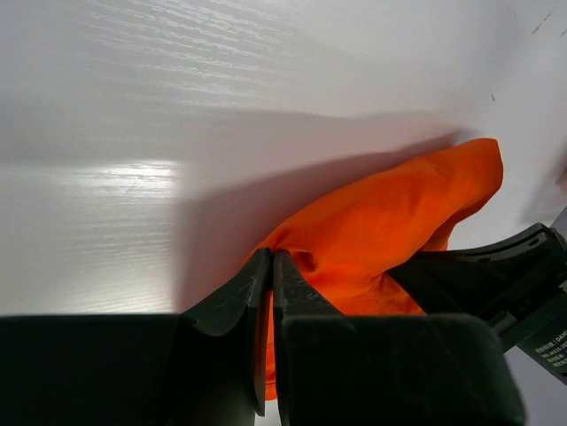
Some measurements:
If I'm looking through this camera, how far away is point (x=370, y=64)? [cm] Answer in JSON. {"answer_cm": 18.4}
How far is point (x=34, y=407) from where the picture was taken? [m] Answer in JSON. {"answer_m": 0.029}
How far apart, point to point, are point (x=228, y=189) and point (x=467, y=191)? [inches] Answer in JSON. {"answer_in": 6.7}
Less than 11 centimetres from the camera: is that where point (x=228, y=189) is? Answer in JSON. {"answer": false}
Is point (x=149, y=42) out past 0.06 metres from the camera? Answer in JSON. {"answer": true}
